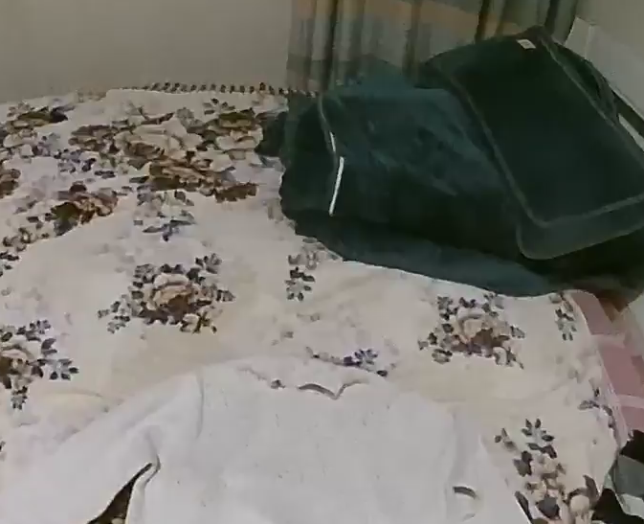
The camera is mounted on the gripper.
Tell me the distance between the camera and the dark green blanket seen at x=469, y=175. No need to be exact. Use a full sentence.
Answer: Looking through the camera, the dark green blanket seen at x=469, y=175 is about 908 millimetres away.
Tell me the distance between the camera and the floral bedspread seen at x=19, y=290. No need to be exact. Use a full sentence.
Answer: Looking through the camera, the floral bedspread seen at x=19, y=290 is about 761 millimetres away.
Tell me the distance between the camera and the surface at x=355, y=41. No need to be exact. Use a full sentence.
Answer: Looking through the camera, the surface at x=355, y=41 is about 1416 millimetres away.
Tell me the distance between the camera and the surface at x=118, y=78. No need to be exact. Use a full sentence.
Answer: Looking through the camera, the surface at x=118, y=78 is about 1475 millimetres away.
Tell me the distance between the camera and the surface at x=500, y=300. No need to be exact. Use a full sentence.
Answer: Looking through the camera, the surface at x=500, y=300 is about 900 millimetres away.
